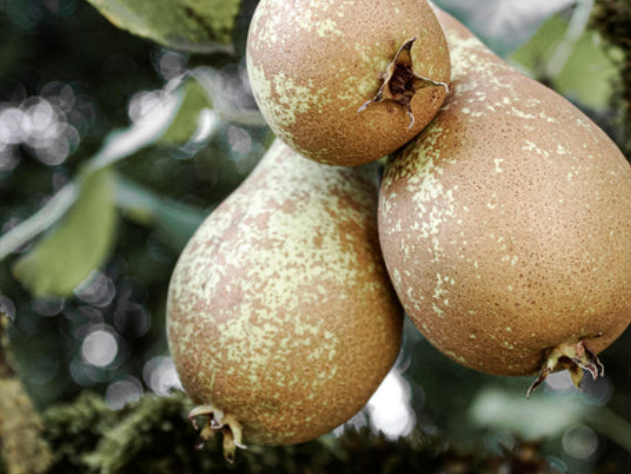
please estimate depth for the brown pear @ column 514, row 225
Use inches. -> About 8.9 in
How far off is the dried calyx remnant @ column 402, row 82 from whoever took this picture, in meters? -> About 0.227 m
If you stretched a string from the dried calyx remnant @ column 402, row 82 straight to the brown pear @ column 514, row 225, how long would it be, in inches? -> About 1.4 in
